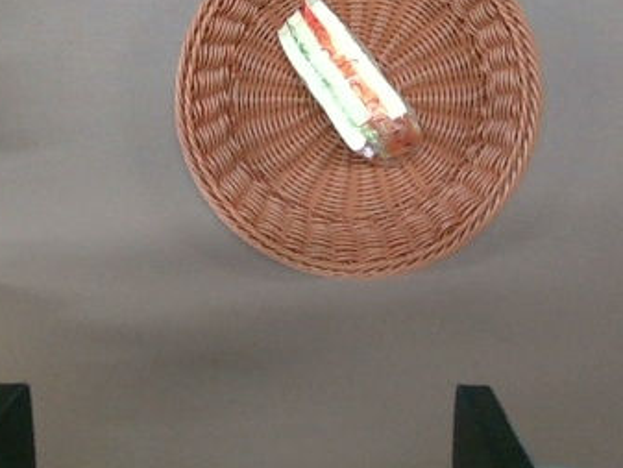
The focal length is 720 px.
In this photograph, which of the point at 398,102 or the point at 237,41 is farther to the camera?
the point at 237,41

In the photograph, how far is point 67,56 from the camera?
62.1 centimetres

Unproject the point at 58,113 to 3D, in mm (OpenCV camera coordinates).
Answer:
(-228, -108, 634)

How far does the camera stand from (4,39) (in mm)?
620

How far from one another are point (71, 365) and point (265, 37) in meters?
0.358

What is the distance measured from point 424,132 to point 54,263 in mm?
358

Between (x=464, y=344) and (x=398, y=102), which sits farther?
(x=464, y=344)

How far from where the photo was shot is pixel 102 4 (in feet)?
2.001

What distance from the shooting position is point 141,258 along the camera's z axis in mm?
662

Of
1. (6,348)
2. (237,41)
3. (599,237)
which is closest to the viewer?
(237,41)

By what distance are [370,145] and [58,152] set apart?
30.5 centimetres

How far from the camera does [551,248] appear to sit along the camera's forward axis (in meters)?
0.648

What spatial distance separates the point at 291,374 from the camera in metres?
0.685

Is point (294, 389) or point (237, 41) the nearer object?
point (237, 41)

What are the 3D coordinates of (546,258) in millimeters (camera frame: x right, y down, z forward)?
(210, 20, 650)

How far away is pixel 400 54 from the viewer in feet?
1.957

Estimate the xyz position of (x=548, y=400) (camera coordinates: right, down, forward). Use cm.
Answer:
(21.9, 15.2, 68.2)

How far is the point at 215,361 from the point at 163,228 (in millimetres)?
135

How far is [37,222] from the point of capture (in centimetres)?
65.8

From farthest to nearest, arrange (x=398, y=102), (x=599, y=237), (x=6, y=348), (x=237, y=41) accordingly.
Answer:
(x=6, y=348) → (x=599, y=237) → (x=237, y=41) → (x=398, y=102)

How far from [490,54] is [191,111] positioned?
251 millimetres

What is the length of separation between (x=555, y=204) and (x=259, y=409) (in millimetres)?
332

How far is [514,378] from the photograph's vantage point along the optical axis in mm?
678
